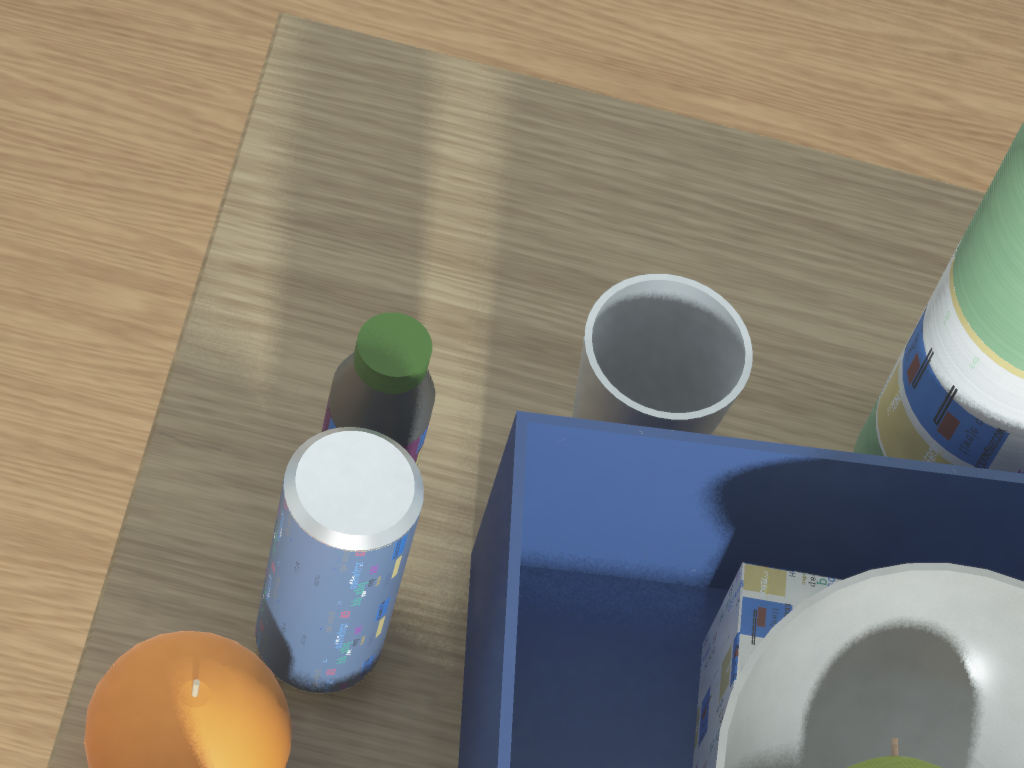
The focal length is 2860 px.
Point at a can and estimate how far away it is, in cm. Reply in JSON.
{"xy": [337, 558], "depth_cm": 107.0}
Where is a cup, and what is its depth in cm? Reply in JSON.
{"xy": [662, 356], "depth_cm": 122.1}
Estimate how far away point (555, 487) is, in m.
1.159
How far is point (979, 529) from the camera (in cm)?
117.2
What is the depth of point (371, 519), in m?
1.066
